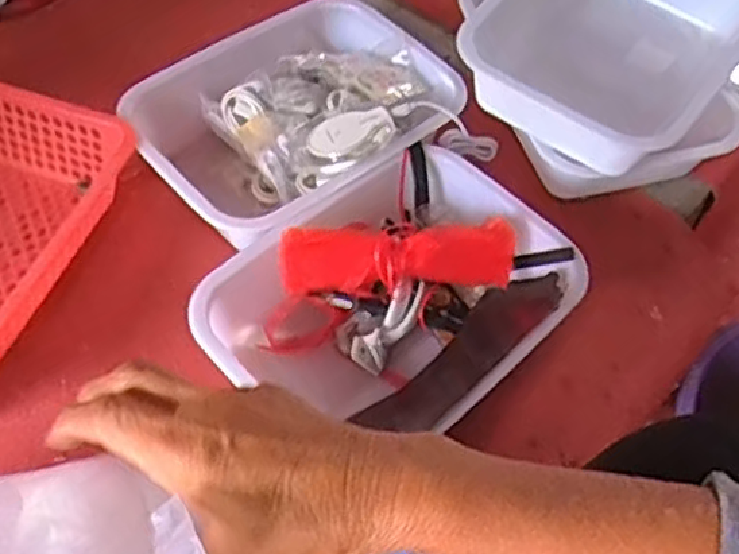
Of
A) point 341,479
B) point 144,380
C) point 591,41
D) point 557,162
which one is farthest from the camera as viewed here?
point 591,41

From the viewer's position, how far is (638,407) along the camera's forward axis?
2.356ft

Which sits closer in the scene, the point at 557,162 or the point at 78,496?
the point at 78,496

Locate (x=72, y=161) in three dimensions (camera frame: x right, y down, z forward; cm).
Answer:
(-27.9, -10.9, 75.7)

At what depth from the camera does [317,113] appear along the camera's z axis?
2.577ft

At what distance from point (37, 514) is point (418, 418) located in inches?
17.24

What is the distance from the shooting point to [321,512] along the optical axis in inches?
11.40

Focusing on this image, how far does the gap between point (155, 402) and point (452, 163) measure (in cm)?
46.4

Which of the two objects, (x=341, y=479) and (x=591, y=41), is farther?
(x=591, y=41)

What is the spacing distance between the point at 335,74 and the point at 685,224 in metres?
0.378

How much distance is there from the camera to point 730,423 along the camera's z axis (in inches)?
35.92

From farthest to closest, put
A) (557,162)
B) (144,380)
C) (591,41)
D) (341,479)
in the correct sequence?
1. (591,41)
2. (557,162)
3. (144,380)
4. (341,479)

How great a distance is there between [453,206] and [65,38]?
49.9 centimetres

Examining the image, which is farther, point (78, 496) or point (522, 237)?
point (522, 237)

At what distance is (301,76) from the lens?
0.830 metres

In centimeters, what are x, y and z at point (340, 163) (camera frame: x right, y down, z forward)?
(-2.6, -10.3, 73.7)

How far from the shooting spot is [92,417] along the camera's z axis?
0.307 m

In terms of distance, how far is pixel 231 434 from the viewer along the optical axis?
29.6 centimetres

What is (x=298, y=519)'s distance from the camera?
289 millimetres

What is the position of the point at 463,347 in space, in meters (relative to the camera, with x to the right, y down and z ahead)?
(0.081, 0.061, 0.703)

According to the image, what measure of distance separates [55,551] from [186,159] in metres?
0.525

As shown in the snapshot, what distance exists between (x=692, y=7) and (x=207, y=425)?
725mm

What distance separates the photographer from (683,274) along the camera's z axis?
0.782 m
